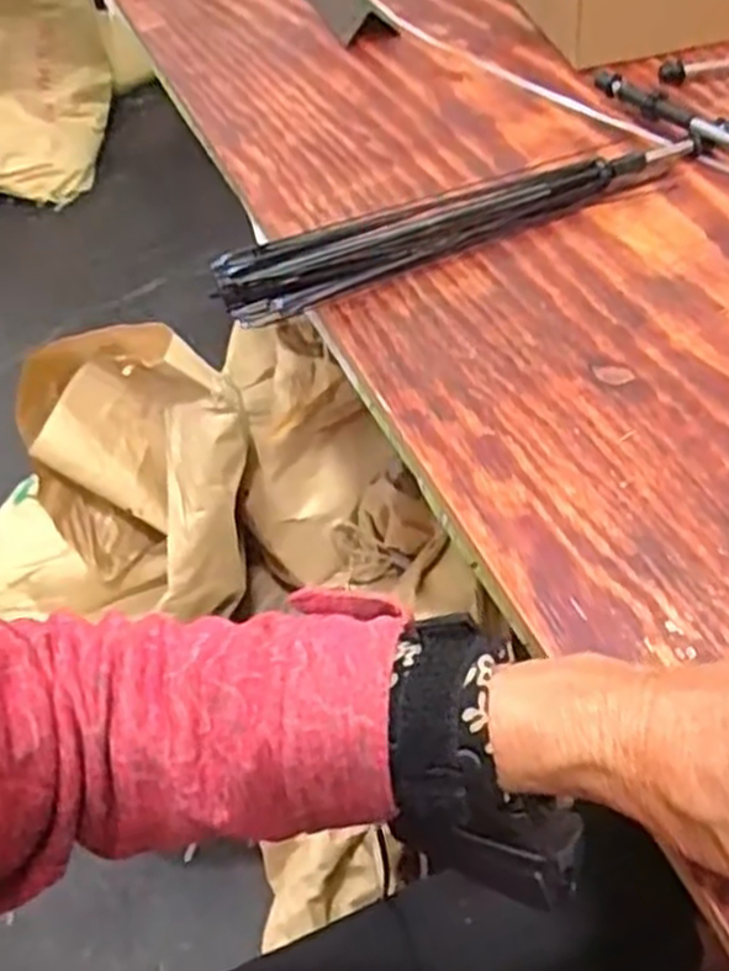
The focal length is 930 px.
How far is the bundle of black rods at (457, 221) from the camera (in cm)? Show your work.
Edge pixels: (218, 298), (696, 153)
Real size ≈ 31.0 cm
Size in pixels = sqrt((696 - 218)^2 + (298 - 153)^2) = 500 px
Depth = focal length * real size / size in pixels = 930 * 31.0 / 500 = 57.7 cm
